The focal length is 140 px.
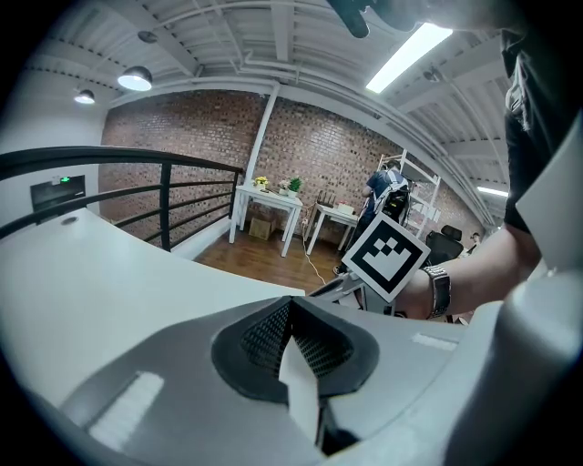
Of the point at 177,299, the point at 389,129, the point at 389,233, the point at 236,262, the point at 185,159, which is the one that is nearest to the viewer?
the point at 389,233

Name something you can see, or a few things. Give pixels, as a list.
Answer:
- white tissue [298, 387]

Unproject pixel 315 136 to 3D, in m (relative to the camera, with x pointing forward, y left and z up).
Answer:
(2.120, -0.405, 1.658)

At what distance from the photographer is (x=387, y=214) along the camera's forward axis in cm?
137.0

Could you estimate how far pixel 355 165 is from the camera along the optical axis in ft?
7.46

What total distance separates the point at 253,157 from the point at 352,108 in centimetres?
199.8

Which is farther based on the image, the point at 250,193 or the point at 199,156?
the point at 199,156

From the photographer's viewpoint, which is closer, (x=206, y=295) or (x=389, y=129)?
(x=206, y=295)

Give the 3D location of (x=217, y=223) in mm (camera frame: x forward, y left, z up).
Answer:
(1983, 1164, 112)

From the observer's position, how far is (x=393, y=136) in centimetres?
201.8

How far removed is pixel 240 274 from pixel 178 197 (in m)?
2.47

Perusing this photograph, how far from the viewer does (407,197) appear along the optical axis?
1174 millimetres

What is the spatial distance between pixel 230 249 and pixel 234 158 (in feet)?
5.44

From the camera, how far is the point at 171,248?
1047mm

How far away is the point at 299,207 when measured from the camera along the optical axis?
5.454ft

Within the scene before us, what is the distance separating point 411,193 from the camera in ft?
5.93

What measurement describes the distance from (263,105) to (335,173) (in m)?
1.81

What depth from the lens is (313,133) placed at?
210.3 cm
